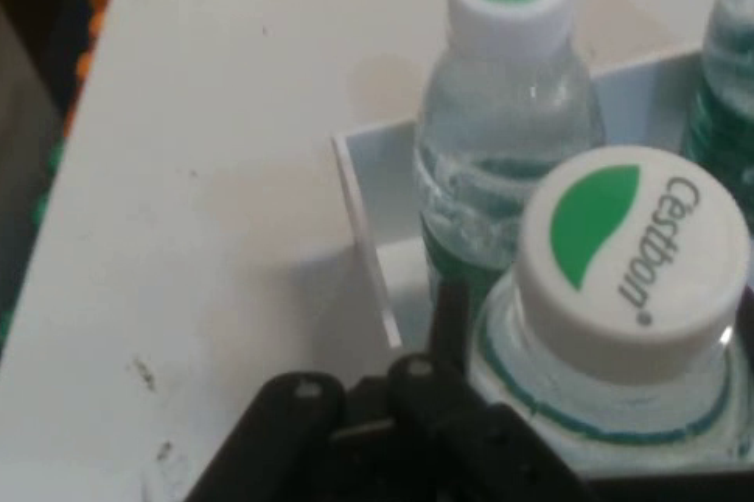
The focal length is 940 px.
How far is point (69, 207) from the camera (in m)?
0.441
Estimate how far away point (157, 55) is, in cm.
50.1
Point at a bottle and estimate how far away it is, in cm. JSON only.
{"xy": [603, 339], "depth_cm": 13.7}
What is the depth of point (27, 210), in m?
0.886
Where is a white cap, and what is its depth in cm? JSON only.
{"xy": [635, 243], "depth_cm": 14.3}
